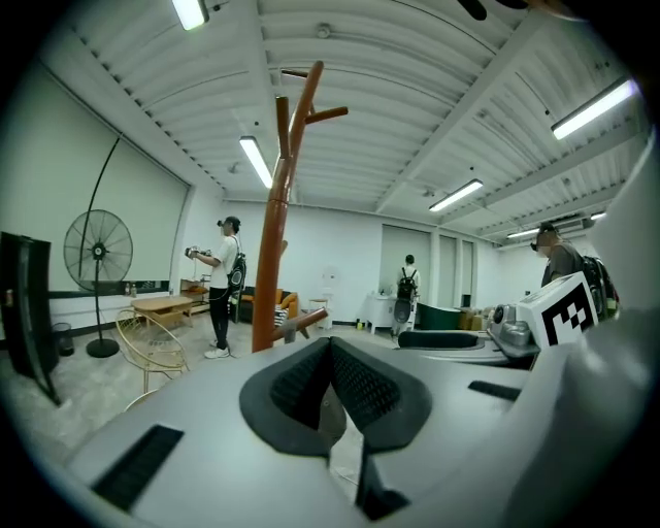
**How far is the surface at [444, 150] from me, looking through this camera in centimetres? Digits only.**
196

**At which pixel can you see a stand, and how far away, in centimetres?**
[273, 232], 26 cm

